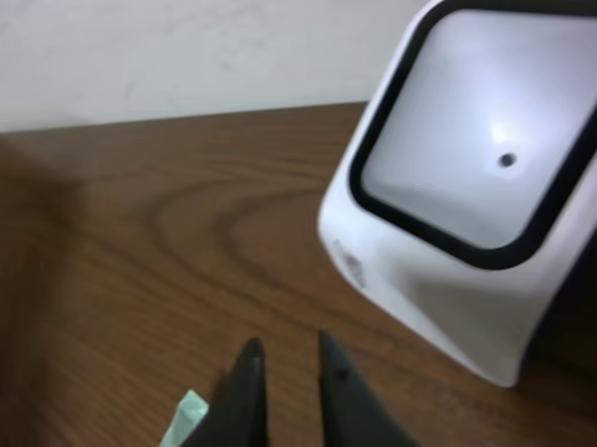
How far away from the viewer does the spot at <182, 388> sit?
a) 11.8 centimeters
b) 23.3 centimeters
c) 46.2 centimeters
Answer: b)
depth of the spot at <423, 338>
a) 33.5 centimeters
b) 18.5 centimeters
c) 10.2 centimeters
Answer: b)
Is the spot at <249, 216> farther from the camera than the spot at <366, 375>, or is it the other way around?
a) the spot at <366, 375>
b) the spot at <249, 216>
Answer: b)
